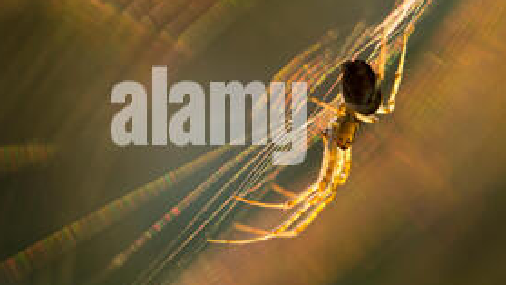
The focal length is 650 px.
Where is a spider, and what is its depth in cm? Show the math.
Position in the image: (334, 147)
Endpoints: (258, 242), (410, 26)
Apparent span = √((410 − 258)² + (242 − 26)²) = 264 px
Real span ≈ 1.7 cm
Depth = focal length × real span ÷ apparent span = 650 × 1.7 ÷ 264 = 4.2 cm
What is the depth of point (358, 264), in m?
0.04
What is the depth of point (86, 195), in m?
0.04
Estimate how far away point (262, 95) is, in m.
0.04
